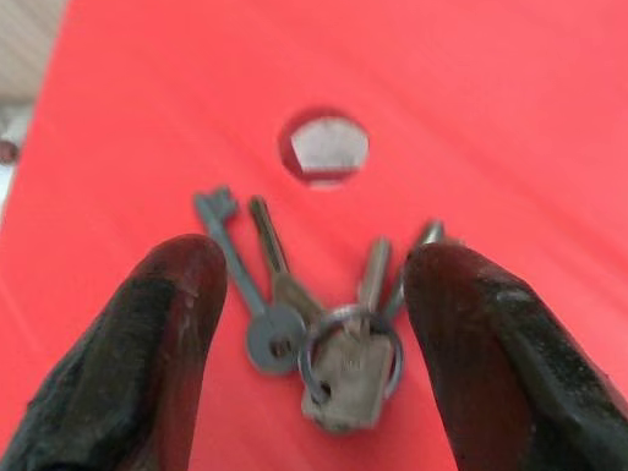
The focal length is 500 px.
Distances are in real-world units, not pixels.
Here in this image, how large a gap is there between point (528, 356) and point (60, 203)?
16.3 centimetres

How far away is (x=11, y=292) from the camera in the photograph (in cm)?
16.4

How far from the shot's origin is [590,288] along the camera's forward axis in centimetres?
12.0

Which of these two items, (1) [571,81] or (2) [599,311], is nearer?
(2) [599,311]

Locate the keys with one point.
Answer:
[315,316]

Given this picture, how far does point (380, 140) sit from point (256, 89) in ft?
0.16

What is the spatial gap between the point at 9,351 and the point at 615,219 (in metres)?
0.18

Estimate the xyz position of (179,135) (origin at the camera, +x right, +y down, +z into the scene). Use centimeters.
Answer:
(-4.7, -3.5, 17.1)

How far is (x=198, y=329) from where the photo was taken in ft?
0.25

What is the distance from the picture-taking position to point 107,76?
0.19m

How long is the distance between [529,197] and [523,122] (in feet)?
0.07

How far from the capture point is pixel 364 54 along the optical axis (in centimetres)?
16.0

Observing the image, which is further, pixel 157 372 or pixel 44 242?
pixel 44 242

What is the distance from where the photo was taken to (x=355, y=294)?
13.3 centimetres

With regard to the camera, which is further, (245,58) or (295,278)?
(245,58)

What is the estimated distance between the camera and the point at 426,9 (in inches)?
6.25

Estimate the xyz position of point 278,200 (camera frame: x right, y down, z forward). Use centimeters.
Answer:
(-1.1, -1.1, 15.1)

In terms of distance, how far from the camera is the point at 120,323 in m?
0.07
